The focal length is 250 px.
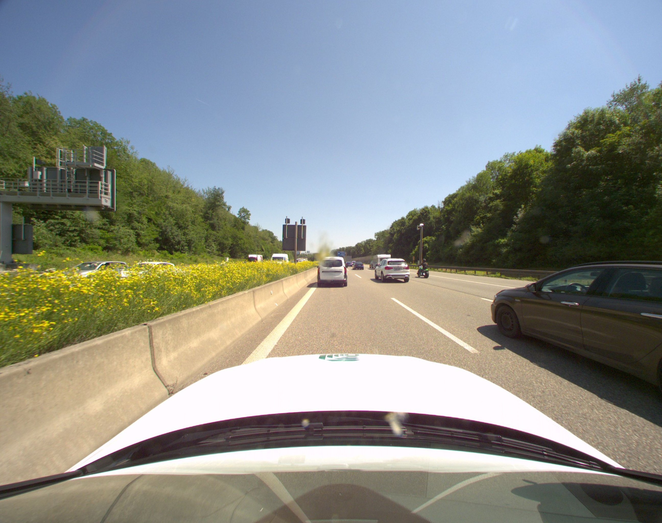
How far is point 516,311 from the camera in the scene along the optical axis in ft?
15.2

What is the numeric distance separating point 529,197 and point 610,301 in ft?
141

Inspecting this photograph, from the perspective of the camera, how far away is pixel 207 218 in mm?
72680

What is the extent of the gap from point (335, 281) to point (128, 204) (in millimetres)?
47338

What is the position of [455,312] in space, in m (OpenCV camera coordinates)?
(3.41, 1.49, 7.07)

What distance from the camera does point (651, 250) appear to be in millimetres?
17167

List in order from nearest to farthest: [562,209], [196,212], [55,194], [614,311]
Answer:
[614,311]
[55,194]
[562,209]
[196,212]

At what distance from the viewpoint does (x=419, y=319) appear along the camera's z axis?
6.34 m

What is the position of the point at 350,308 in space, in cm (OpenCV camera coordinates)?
(48, 154, 805)

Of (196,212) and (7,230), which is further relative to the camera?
(196,212)

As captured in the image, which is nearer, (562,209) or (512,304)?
(512,304)

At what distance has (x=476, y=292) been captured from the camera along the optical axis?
11321mm

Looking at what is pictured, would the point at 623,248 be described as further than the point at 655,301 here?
Yes

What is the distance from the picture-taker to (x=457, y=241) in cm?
4446

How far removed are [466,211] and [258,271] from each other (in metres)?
45.7

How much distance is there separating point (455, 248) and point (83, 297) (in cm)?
4827

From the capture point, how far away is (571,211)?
79.9 feet

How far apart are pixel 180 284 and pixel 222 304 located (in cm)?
98

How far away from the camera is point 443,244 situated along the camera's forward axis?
55541mm

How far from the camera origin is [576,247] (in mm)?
22033

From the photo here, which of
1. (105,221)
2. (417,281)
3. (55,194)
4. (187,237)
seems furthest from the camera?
(187,237)

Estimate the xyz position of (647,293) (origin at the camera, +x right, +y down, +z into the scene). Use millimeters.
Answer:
(3932, 414, 3126)

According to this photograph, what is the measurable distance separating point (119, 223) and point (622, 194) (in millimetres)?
59457
